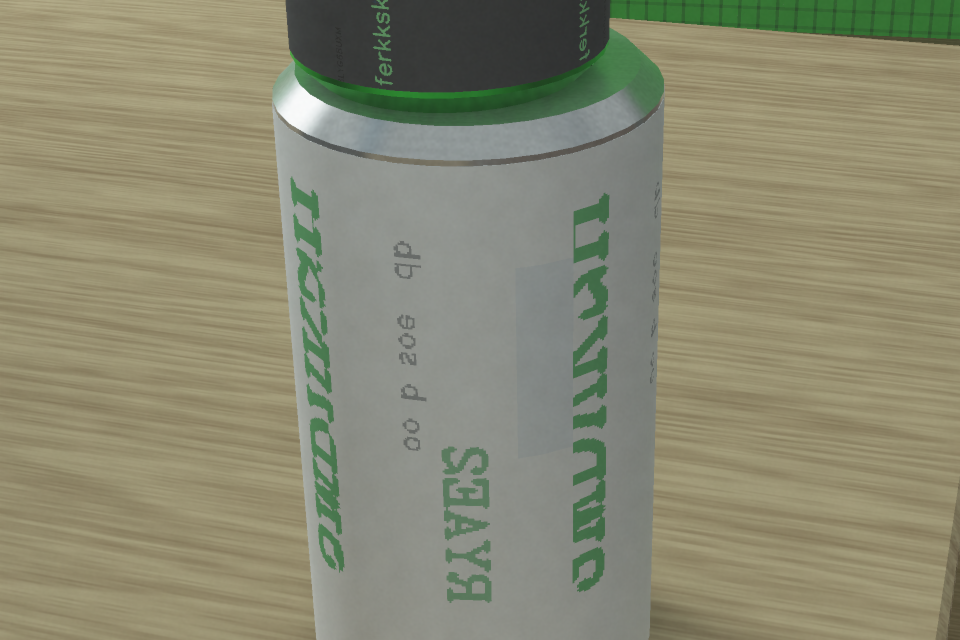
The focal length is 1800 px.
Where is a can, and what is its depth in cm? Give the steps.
Position in the image: (477, 356)
Edges: (291, 333), (657, 333)
Size in the image = 657 - 291 = 366 px
Actual size ≈ 6.4 cm
Distance = focal length × actual size / size in the image = 1800 × 6.4 / 366 = 31.5 cm
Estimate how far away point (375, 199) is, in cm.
28.0
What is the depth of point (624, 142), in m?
0.284
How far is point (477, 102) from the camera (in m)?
0.277
